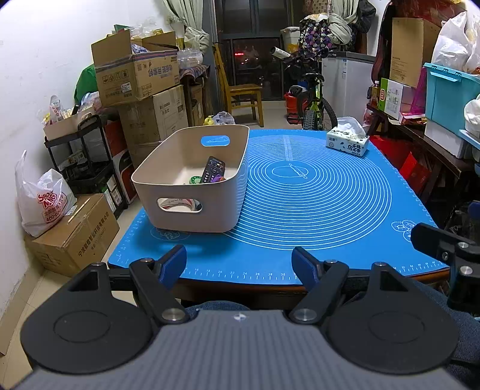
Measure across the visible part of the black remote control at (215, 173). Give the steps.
Physical size ~ 5.0 cm
Endpoints: (204, 168), (222, 176)
Apparent size = sqrt((222 - 204)**2 + (176 - 168)**2) = 20 px
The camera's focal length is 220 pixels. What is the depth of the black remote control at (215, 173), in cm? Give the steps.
Depth = focal length * physical size / apparent size = 220 * 5.0 / 20 = 55.0 cm
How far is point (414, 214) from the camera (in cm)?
39.9
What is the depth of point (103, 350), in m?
0.04
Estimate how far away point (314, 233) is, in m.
0.39
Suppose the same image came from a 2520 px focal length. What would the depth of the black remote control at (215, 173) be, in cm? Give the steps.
Depth = focal length * physical size / apparent size = 2520 * 5.0 / 20 = 630.0 cm
